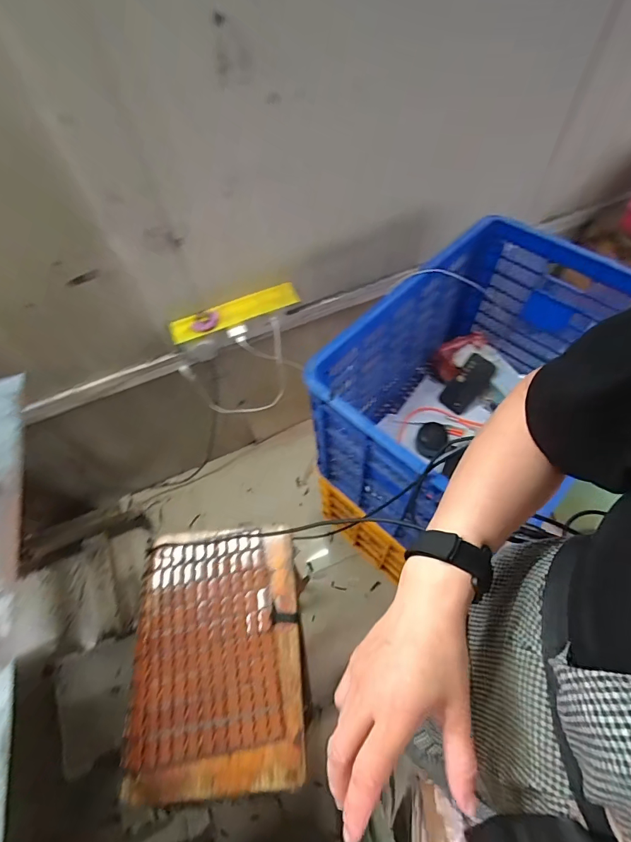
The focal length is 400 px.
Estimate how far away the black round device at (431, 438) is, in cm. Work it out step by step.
Edges: (430, 422), (430, 460)
Actual size ~ 9.2 cm
Size in pixels = 460 - 422 = 38 px
Depth = focal length * actual size / size in pixels = 400 * 9.2 / 38 = 96.8 cm
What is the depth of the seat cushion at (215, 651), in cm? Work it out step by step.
Edges: (215, 531), (215, 800)
Actual size ~ 40.0 cm
Size in pixels = 800 - 531 = 269 px
Depth = focal length * actual size / size in pixels = 400 * 40.0 / 269 = 59.5 cm
